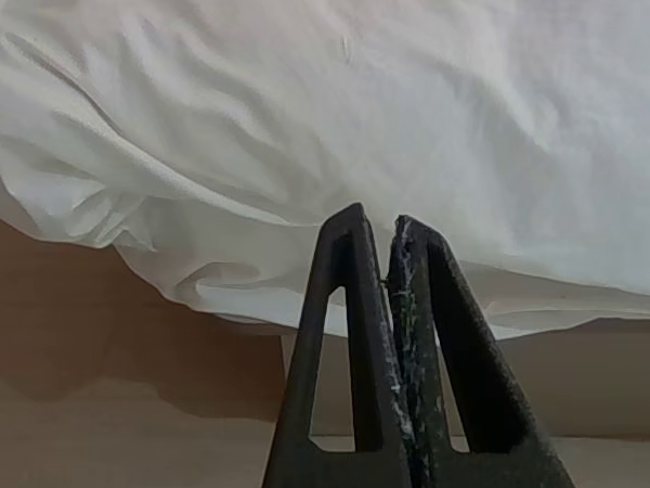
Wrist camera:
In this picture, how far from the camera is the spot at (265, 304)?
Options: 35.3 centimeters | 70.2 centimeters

70.2 centimeters

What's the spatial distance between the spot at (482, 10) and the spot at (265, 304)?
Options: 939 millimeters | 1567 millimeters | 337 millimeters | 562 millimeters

337 millimeters

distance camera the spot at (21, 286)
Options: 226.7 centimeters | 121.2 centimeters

121.2 centimeters

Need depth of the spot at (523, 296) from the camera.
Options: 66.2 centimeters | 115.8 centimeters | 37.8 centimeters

66.2 centimeters

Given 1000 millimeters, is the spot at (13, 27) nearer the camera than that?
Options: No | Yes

Yes

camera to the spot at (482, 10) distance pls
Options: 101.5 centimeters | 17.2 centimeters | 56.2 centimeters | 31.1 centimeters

56.2 centimeters

